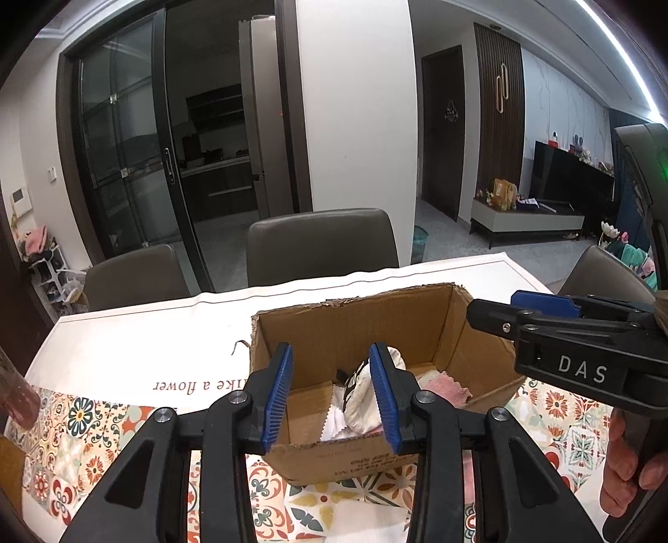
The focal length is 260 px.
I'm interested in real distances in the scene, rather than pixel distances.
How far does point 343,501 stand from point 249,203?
10.708 feet

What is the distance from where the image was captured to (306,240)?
61.0 centimetres

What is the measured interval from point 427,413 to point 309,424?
267 millimetres

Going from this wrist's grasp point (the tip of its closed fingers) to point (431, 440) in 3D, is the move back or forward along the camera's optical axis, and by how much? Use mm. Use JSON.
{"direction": "back", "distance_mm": 76}

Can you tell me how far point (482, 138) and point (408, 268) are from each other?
223.8 centimetres

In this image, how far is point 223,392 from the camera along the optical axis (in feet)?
1.108

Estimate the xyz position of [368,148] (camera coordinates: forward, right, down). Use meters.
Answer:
(1.166, 0.189, -0.688)

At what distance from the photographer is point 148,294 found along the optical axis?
555 mm

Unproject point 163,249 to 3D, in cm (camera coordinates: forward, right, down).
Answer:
(54.6, -42.4, -8.9)

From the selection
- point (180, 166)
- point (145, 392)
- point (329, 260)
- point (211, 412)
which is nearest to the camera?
point (211, 412)

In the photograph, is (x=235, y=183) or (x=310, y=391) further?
(x=235, y=183)

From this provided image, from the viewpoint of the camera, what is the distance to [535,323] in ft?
0.288

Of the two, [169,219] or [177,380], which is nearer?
[177,380]

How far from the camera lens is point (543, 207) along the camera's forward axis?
2.030m

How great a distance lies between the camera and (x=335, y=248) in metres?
0.620

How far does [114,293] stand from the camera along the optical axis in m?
0.532

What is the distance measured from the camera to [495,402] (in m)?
0.164

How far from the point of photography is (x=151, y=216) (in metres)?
1.258

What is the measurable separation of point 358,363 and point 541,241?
3125 mm

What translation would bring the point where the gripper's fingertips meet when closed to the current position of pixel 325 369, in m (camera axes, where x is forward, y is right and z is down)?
(0.187, -0.007, 0.075)

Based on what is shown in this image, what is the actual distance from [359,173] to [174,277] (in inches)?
40.40

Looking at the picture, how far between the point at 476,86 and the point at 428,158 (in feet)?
4.500

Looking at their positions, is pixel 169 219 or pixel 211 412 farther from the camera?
pixel 169 219

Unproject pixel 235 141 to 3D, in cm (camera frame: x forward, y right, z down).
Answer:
(286.9, -127.5, -189.3)

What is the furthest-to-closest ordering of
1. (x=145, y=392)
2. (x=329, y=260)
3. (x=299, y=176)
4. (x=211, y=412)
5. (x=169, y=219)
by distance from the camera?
(x=169, y=219) > (x=299, y=176) > (x=329, y=260) > (x=145, y=392) > (x=211, y=412)

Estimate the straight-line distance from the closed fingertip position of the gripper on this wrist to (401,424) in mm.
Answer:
70

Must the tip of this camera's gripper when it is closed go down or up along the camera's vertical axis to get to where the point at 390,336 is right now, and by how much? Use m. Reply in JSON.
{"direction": "down", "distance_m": 0.028}
